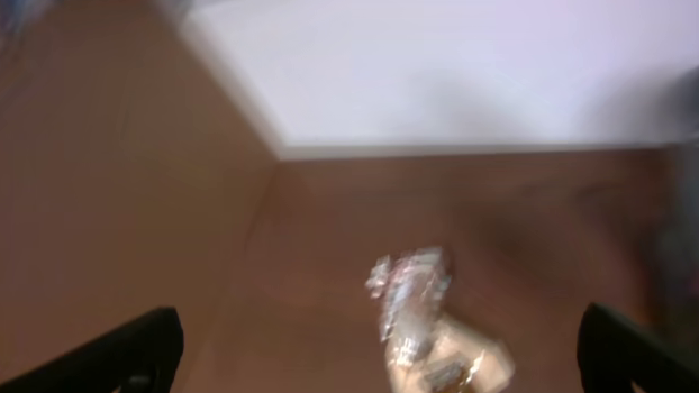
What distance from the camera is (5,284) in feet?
1.46

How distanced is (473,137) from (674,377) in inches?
26.16

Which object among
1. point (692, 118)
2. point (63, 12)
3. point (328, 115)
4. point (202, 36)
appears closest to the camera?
point (63, 12)

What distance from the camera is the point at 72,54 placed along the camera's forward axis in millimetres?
483

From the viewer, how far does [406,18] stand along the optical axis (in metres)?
0.52

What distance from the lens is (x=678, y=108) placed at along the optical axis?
1.679 ft

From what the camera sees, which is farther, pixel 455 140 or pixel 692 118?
pixel 455 140

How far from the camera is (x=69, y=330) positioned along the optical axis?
0.50 meters

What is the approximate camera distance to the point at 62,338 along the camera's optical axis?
0.50 metres

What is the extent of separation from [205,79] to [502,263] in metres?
0.59

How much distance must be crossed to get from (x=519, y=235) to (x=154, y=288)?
0.60 meters

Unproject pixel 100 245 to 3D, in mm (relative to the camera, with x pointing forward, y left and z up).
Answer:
(530, 362, -71)

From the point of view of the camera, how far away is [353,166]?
30.38 inches

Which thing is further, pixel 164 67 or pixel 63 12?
pixel 164 67

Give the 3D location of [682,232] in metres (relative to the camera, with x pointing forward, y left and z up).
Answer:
(0.405, -0.379, -0.042)

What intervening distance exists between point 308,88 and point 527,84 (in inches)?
14.95

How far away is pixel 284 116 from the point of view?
0.79 m

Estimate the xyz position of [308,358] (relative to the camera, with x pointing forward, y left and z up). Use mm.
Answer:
(581, 65, -260)

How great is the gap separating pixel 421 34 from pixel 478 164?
259mm

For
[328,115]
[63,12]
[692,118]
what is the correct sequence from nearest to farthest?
[63,12]
[692,118]
[328,115]

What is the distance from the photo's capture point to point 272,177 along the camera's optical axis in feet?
2.73

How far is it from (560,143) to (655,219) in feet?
0.61

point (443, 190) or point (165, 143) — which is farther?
point (443, 190)
